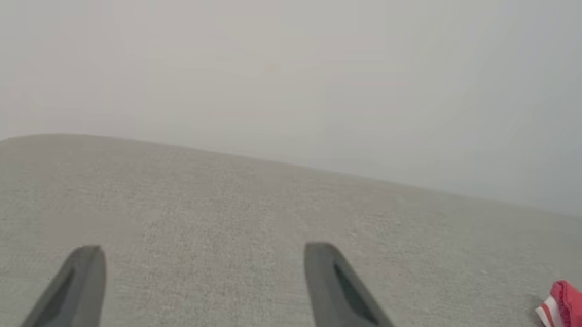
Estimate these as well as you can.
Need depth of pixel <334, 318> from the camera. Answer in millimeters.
87 mm.

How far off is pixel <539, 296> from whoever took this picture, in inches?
14.9 in.

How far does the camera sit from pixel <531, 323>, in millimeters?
352 mm.

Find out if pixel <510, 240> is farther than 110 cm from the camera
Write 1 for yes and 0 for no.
0

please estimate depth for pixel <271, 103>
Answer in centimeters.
70.0 cm.

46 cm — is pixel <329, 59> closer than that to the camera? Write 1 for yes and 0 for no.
0

